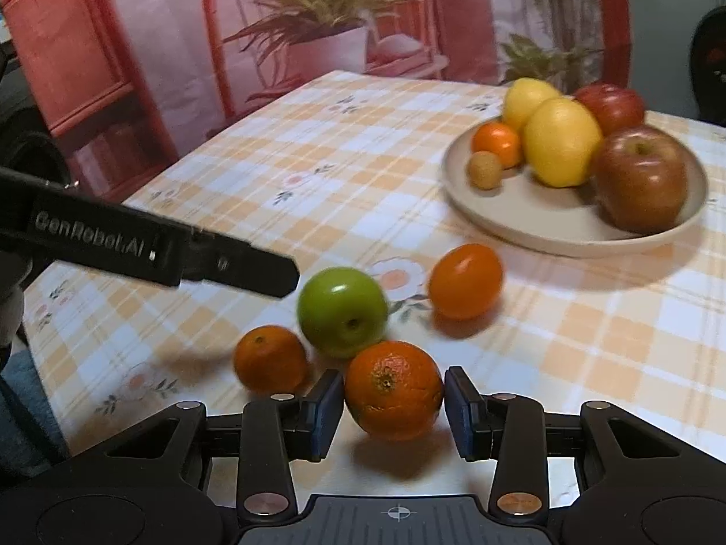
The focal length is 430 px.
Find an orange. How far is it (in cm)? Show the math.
Pixel: (392, 387)
Edge pixels: (393, 340), (393, 440)
Apparent span = 440 - 340 = 100 px
Physical span ≈ 3.3 cm
Distance = focal length * physical span / apparent span = 430 * 3.3 / 100 = 14.2 cm
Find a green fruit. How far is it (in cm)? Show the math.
Pixel: (341, 304)
Edge pixels: (303, 334), (380, 287)
Apparent span = sqrt((380 - 303)^2 + (334 - 287)^2) = 90 px
Physical span ≈ 4.4 cm
Distance = focal length * physical span / apparent span = 430 * 4.4 / 90 = 21.0 cm
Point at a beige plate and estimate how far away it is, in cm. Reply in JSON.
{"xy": [533, 215], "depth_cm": 27.1}
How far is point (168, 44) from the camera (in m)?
0.563
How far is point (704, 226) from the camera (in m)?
0.236
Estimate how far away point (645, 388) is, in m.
0.170
